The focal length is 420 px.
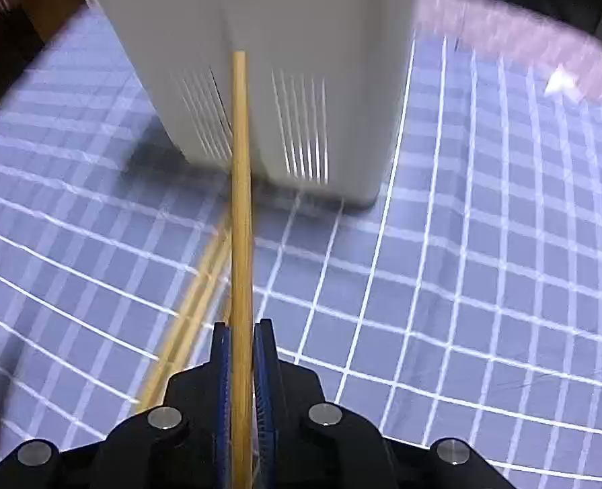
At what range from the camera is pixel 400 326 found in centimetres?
21.3

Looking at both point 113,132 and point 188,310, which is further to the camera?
point 113,132

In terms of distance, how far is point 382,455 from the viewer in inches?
2.78

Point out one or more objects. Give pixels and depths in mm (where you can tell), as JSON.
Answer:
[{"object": "holder", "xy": [273, 16], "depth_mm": 135}, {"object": "light chopstick", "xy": [241, 211]}]

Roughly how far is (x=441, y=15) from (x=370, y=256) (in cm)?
25.1

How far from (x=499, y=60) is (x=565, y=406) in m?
0.267

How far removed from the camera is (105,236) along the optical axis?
24.5 centimetres

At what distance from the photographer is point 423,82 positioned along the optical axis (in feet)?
0.940

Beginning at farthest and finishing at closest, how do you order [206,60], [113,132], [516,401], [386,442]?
[113,132], [516,401], [206,60], [386,442]

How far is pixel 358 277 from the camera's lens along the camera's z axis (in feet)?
0.740

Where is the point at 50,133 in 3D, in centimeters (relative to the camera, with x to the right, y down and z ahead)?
(-20.5, -9.4, 29.1)

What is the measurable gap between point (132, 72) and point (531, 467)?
406 millimetres

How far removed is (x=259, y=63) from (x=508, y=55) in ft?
0.850

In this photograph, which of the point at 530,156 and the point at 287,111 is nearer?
the point at 287,111

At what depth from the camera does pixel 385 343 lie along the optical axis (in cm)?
21.0

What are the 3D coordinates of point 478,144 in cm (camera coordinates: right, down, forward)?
(12.3, -6.6, 26.0)

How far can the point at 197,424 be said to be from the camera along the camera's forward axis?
0.079 meters

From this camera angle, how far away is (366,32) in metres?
0.130
